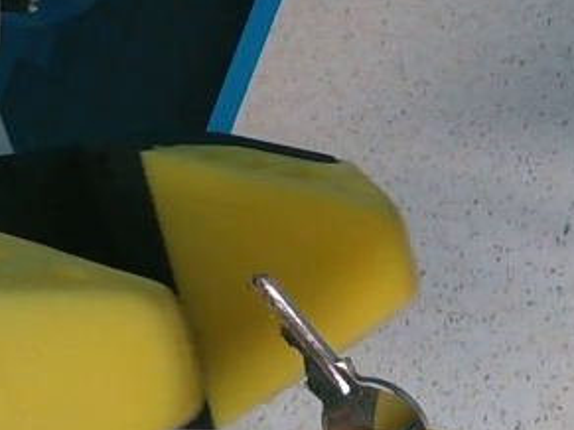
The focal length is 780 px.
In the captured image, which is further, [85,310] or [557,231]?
[557,231]

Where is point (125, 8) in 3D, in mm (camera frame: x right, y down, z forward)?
(-142, -184, 708)

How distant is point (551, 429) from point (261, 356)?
0.21 metres

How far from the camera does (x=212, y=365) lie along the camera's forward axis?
5.90 inches

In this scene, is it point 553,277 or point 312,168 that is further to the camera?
point 553,277

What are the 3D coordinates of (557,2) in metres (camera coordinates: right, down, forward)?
(0.142, -0.112, 0.388)

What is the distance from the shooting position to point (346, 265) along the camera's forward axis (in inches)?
4.97

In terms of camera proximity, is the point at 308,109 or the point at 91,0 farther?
the point at 91,0

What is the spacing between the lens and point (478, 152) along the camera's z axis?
1.324 ft

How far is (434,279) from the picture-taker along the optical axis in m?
0.40

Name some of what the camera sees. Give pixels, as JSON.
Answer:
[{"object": "small metal key", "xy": [322, 367]}]

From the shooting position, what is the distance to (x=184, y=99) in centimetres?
74.5

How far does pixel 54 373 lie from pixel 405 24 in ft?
1.49

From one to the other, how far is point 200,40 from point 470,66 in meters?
0.37

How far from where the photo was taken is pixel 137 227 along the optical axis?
6.20 inches

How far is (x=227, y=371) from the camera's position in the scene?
14.8cm

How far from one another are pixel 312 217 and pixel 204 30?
0.65m

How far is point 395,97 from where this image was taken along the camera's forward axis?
486 mm
